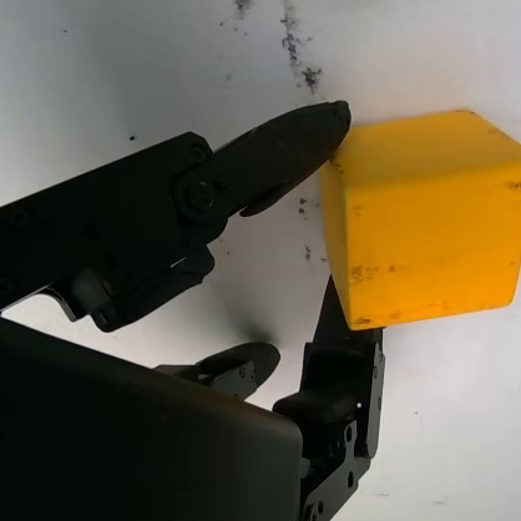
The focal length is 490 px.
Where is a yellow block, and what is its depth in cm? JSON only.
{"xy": [430, 212], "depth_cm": 12.1}
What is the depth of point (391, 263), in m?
0.129
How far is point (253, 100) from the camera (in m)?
0.155
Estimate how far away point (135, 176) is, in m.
0.085
